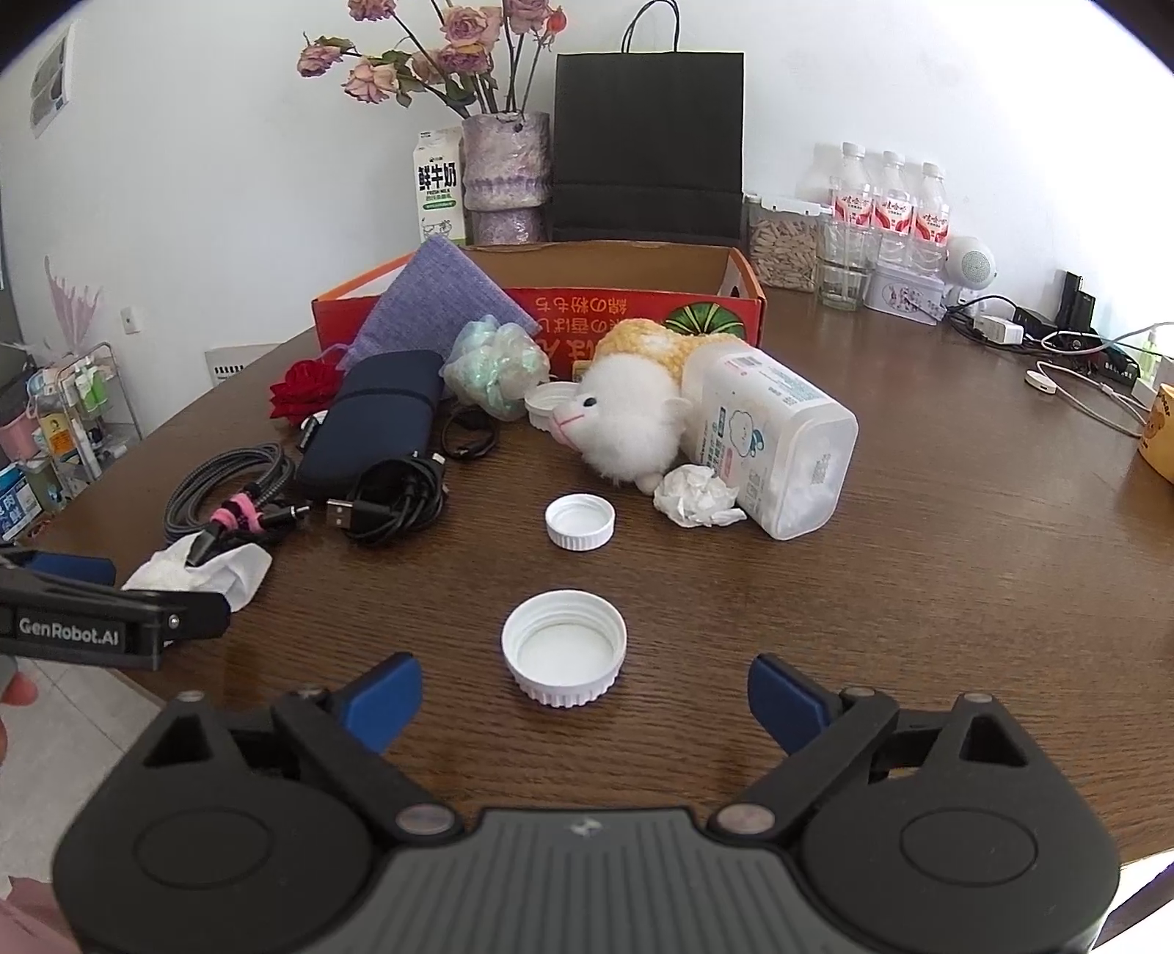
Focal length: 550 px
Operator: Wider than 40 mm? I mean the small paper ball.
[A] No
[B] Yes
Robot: A
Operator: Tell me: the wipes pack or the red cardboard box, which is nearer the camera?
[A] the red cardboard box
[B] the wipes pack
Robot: B
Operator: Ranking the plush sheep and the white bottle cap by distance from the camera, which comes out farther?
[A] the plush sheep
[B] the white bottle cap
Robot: A
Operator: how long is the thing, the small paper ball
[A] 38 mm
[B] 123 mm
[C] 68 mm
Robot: A
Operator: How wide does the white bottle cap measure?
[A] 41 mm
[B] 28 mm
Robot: A
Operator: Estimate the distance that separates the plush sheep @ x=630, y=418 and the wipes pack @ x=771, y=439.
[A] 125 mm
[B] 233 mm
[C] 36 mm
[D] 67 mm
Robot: D
